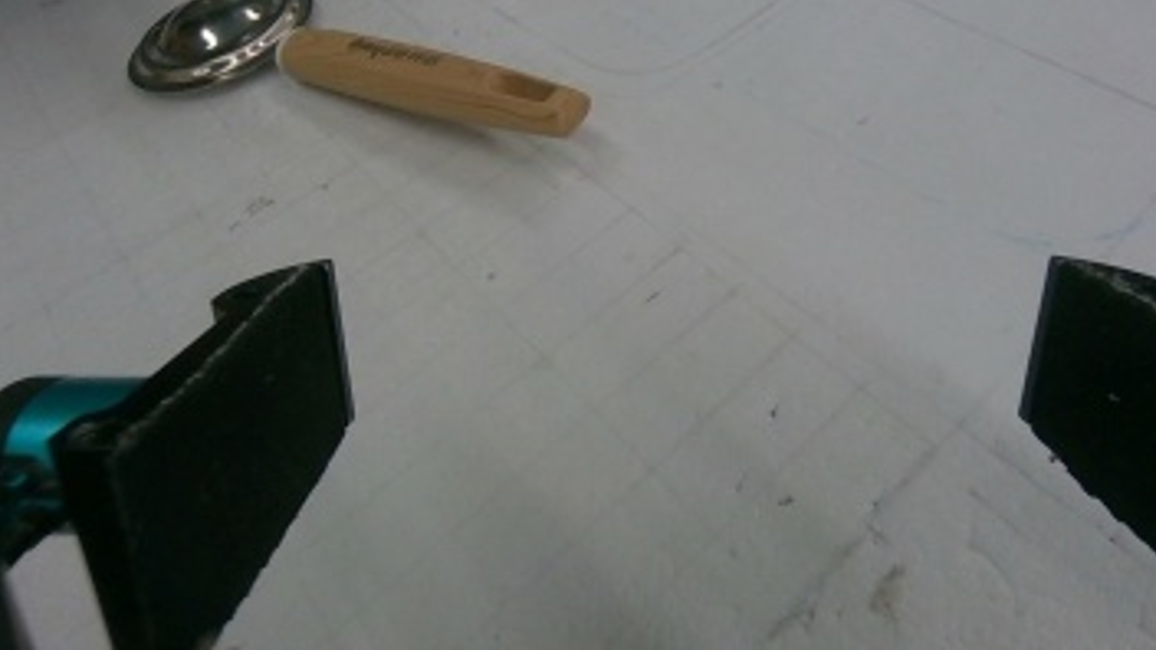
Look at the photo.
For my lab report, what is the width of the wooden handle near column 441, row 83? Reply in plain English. About 0.018 metres, judging by the image.
